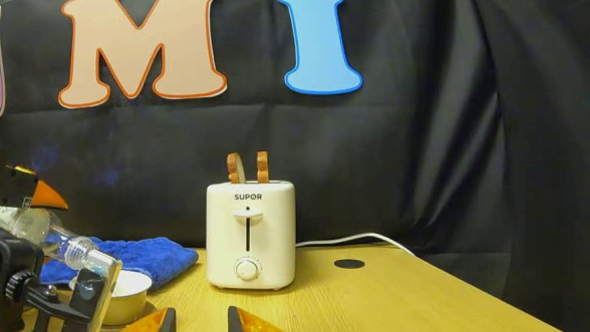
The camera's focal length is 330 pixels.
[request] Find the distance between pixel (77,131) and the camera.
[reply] Depth: 22.8 in.
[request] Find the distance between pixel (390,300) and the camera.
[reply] Depth: 15.1 in.
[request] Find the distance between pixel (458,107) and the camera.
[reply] Depth: 25.5 in.
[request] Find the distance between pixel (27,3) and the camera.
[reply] Depth: 20.6 in.
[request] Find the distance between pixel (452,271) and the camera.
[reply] Depth: 24.8 in.
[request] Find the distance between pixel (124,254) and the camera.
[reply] Depth: 17.5 in.
